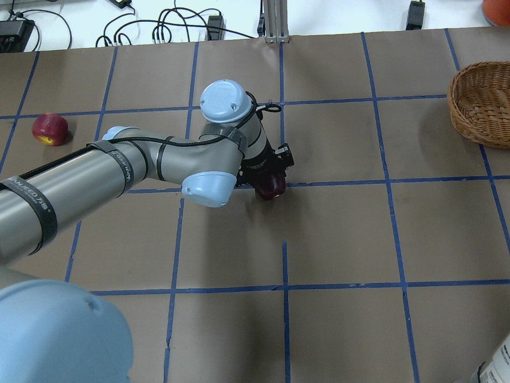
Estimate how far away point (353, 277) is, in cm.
78.7
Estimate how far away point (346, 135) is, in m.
0.93
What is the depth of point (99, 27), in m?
1.25
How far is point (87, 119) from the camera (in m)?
0.99
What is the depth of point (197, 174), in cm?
55.6
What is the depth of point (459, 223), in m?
0.83
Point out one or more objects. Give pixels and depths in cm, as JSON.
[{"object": "red yellow apple", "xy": [50, 129], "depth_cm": 91.0}, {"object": "black power adapter", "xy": [213, 34], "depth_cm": 116.9}, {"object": "aluminium frame post", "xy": [275, 11], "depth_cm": 97.2}]
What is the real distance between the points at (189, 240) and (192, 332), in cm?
19.6
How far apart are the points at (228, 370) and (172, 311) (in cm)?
16.6
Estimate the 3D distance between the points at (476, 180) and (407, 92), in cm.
28.8
